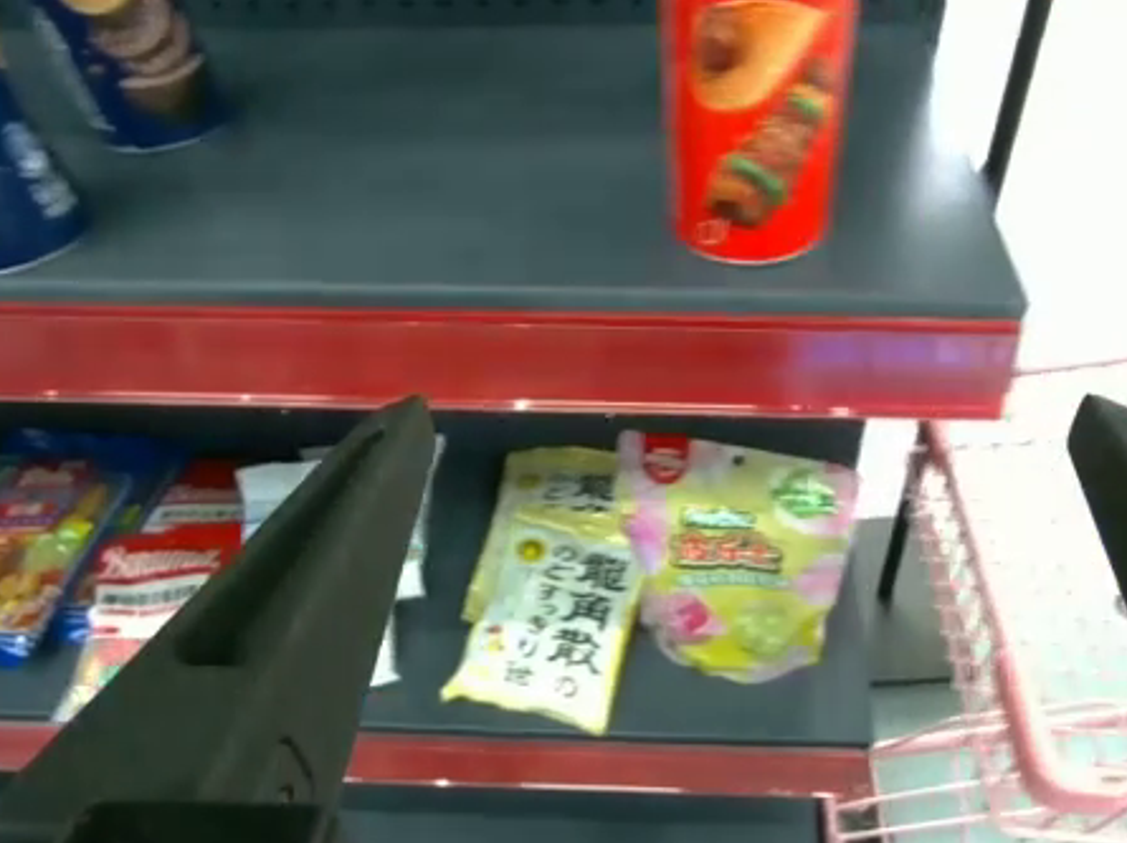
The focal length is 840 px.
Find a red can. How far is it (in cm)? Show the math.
Position in the image: (758, 125)
Endpoints: (672, 130), (842, 130)
Size in pixels = 842 - 672 = 170 px
True size ≈ 6.3 cm
Distance = focal length · true size / size in pixels = 840 · 6.3 / 170 = 31.1 cm
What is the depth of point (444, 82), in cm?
48.0
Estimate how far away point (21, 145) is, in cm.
33.6
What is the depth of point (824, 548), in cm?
56.7
